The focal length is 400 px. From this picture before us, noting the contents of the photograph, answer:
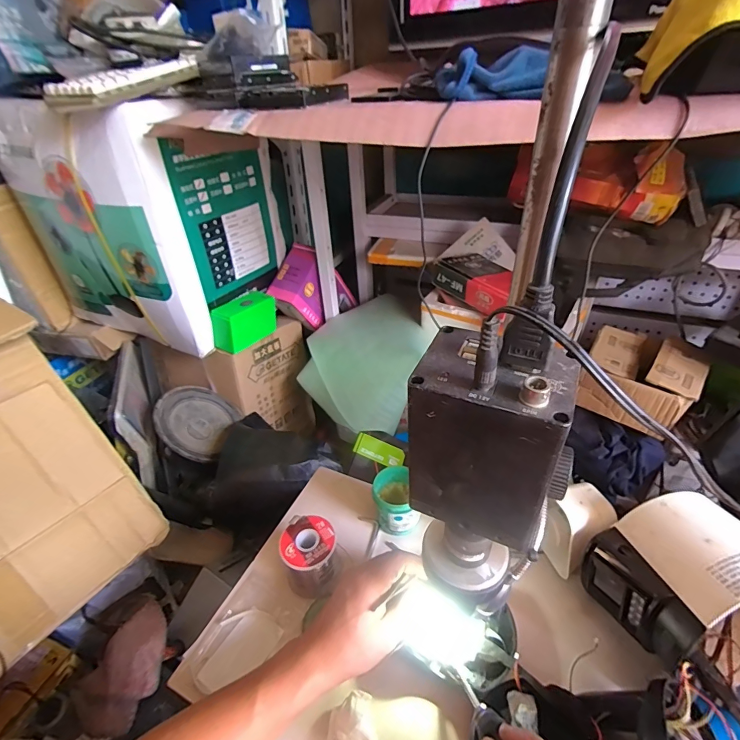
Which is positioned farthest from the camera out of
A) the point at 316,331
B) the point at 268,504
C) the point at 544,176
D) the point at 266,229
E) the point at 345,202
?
the point at 345,202

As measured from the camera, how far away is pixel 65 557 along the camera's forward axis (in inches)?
23.94

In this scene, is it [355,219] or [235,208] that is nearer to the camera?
[235,208]

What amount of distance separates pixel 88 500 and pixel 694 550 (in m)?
0.802

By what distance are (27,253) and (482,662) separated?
4.084ft

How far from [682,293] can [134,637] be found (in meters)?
1.483

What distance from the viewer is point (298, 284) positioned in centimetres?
100.5

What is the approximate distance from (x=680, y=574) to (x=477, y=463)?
0.963 feet

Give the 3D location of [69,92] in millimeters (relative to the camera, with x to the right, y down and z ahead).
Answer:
(-459, -423, 608)

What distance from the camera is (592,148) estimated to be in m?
0.810

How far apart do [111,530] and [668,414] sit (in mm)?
1022

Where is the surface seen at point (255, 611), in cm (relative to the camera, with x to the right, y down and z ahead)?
(-12.8, 27.1, 44.8)

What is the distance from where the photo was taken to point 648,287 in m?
1.138

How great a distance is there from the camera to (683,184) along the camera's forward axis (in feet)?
2.608

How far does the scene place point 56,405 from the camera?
660 mm

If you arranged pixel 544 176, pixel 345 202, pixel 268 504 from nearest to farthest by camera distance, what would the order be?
1. pixel 544 176
2. pixel 268 504
3. pixel 345 202

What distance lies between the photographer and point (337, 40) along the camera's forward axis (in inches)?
43.87

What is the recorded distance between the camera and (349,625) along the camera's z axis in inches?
13.90

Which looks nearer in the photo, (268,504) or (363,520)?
(363,520)

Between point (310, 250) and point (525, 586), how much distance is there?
0.861 meters

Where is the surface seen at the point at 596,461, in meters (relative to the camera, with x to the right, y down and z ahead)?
(0.488, 0.196, 0.859)

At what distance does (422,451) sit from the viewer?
0.194m
